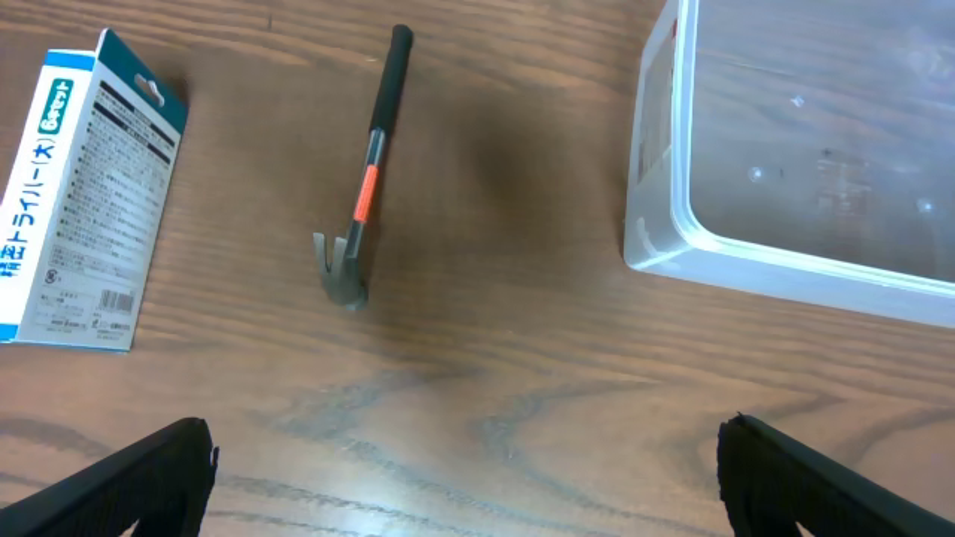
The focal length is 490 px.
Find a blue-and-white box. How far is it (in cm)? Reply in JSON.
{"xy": [82, 194], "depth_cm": 22.0}
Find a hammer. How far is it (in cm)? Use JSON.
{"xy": [369, 175], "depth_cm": 27.1}
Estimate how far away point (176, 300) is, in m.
0.27
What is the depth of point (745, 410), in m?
0.28
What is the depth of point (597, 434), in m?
0.28
